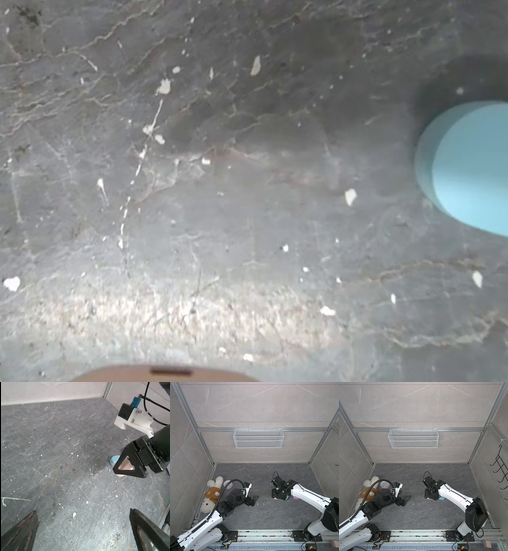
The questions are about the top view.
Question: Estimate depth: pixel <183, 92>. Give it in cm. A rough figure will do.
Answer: 18 centimeters.

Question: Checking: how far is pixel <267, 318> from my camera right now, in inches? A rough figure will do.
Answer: 8 inches.

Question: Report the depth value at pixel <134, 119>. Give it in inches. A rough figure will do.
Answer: 7 inches.

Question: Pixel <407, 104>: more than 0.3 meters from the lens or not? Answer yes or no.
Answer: No.

